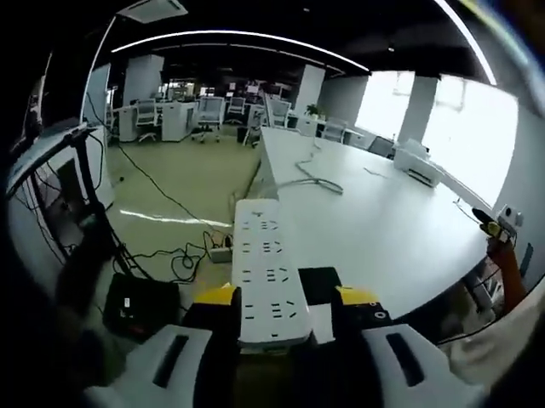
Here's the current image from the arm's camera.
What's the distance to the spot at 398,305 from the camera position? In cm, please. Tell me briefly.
The z-distance from the camera to the spot at 398,305 is 17.6 centimeters.
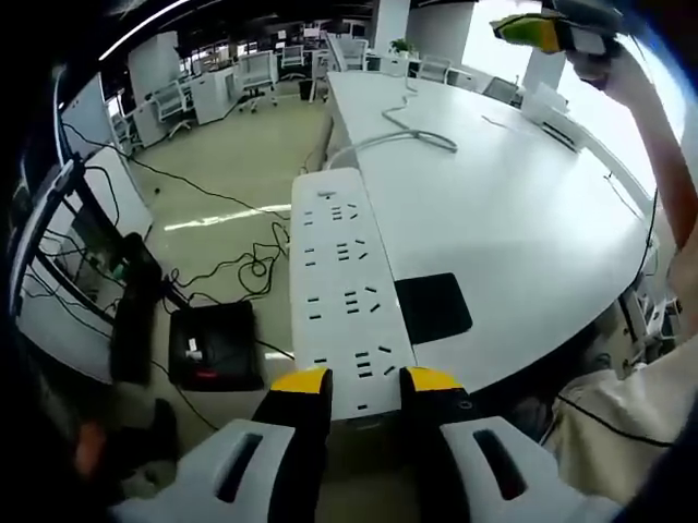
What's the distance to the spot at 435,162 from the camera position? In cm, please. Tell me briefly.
The z-distance from the camera to the spot at 435,162 is 29.2 centimeters.
